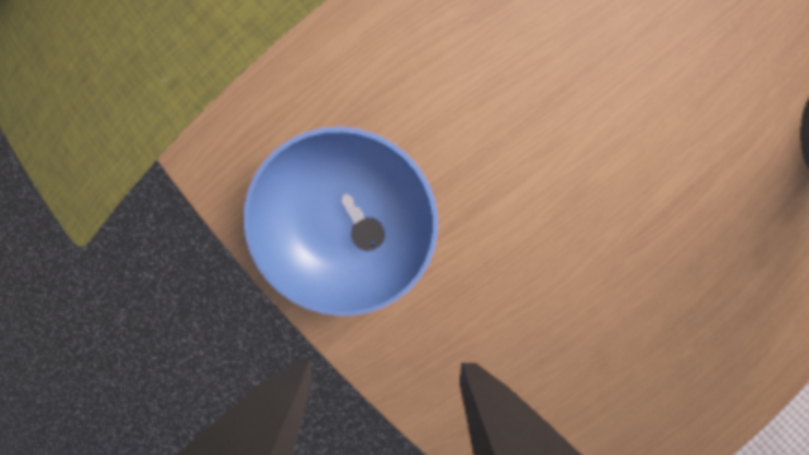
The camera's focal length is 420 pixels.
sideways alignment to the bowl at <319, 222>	Left 2 inches.
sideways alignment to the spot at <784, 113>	Right 15 inches.
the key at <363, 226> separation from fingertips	7 inches.
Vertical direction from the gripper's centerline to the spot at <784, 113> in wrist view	Up.
